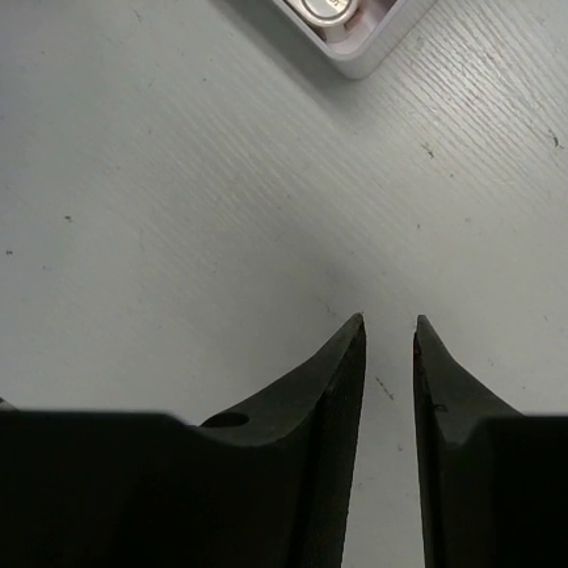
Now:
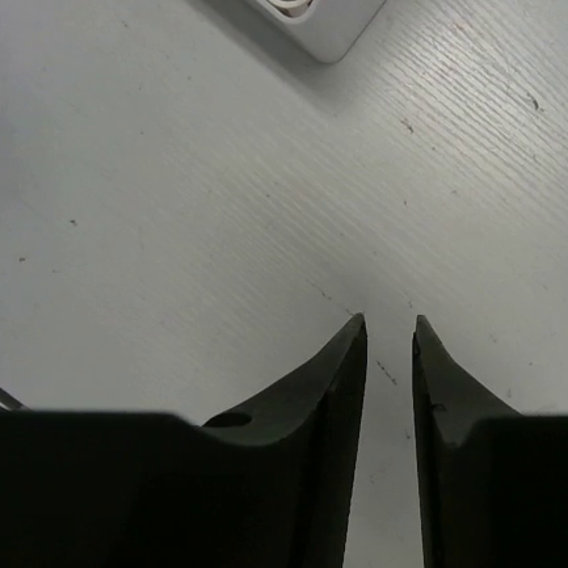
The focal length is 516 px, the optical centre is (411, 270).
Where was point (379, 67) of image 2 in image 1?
[405, 88]
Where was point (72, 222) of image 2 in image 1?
[68, 218]
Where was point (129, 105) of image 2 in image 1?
[137, 101]
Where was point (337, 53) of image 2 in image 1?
[364, 70]
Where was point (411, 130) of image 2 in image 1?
[431, 155]
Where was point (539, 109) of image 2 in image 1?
[559, 146]
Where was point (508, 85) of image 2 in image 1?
[531, 120]
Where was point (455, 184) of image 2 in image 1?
[470, 212]
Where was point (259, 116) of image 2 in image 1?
[276, 126]
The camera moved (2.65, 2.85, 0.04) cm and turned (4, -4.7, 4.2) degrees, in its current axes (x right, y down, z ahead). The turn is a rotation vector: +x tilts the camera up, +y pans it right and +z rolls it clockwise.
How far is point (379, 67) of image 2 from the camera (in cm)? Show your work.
Match in image 1: (405, 88)
Lens distortion: small
Without the rotation = (405, 88) rotated by (-4, 4.7, -4.2) degrees = (435, 127)
Parallax in y = 127 - 67 = 60 px
Pixels from centre = 127 - 270 = -143 px
Depth = (focal length × move down - pixels from centre × move ahead) / parallax = (516 × 2.85 - (-143) × 0.04) / 60 = (1470.6 - (-5.72)) / 60 = 1476.32 / 60 = 24.6 cm
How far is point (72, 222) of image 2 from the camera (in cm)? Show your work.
Match in image 1: (68, 218)
Lens distortion: small
Without the rotation = (68, 218) rotated by (-4, 4.7, -4.2) degrees = (125, 278)
Parallax in y = 278 - 222 = 56 px
Pixels from centre = 278 - 270 = 8 px
Depth = (focal length × move down - pixels from centre × move ahead) / parallax = (516 × 2.85 - 8 × 0.04) / 56 = (1470.6 - 0.32) / 56 = 1470.28 / 56 = 26.3 cm
